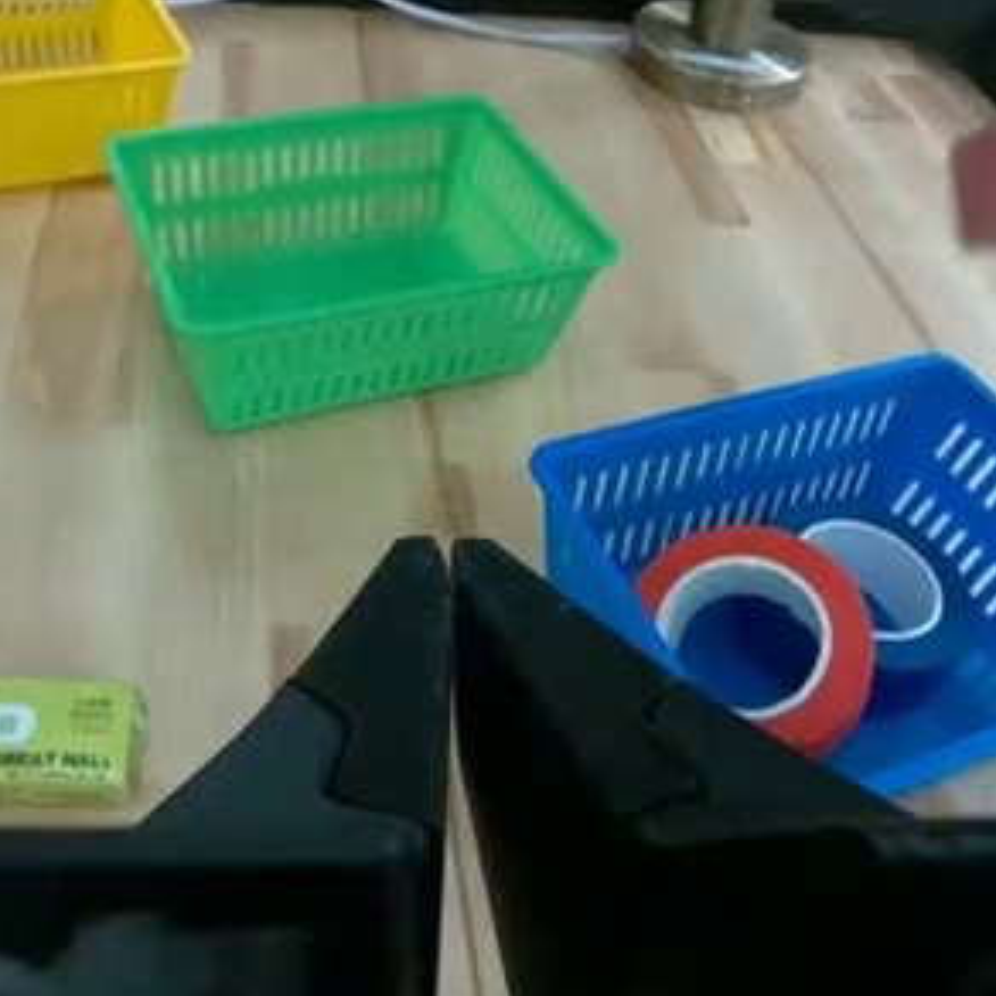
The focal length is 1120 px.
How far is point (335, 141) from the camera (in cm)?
42.8
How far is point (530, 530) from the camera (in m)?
0.35
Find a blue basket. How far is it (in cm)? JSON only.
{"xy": [888, 445], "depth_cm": 35.6}
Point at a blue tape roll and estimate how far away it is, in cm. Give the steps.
Pixel: (919, 636)
Opposite edges: (862, 524), (927, 697)
Apparent span = sqrt((927 - 862)^2 + (697 - 524)^2) = 185 px
Actual span: about 5.2 cm
Depth = focal length * actual span / apparent span = 1120 * 5.2 / 185 = 31.5 cm
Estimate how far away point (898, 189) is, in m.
0.53
